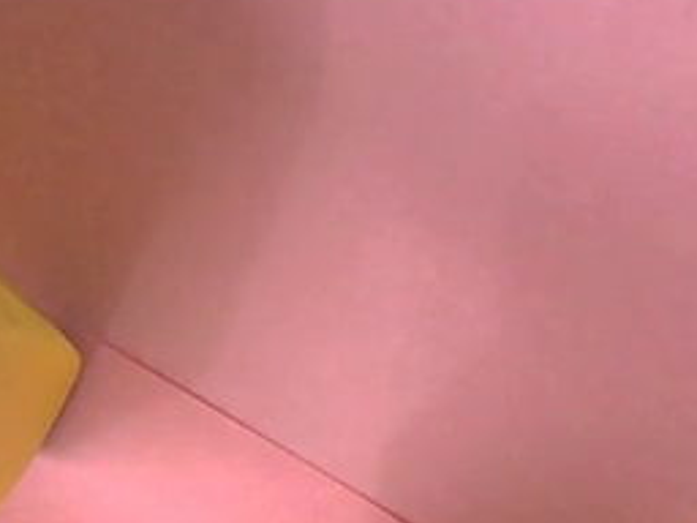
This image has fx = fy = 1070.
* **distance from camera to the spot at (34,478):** 99 mm
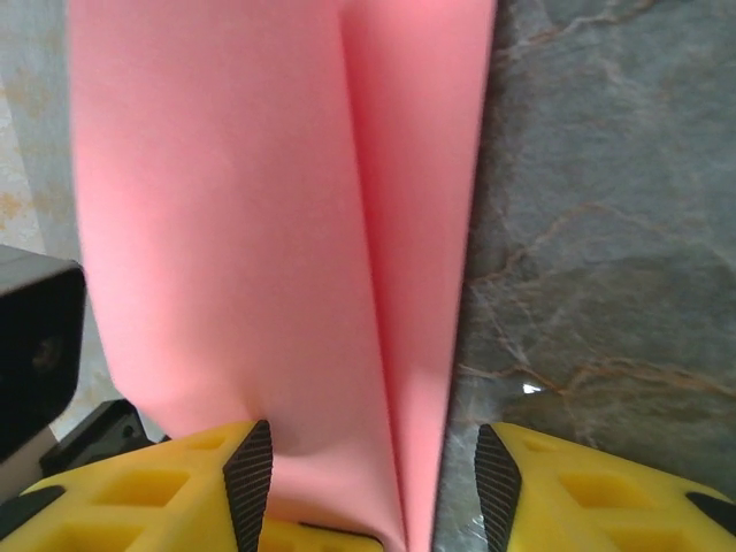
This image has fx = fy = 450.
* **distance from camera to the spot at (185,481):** 69 mm
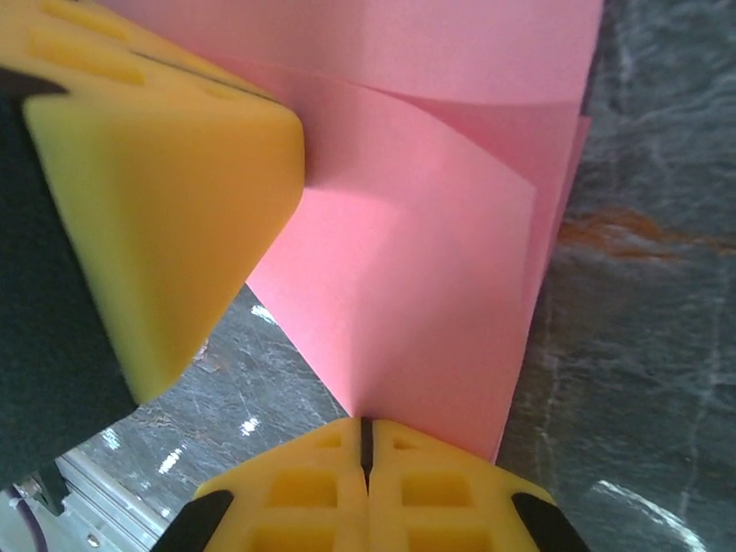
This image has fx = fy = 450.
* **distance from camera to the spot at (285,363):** 99 mm
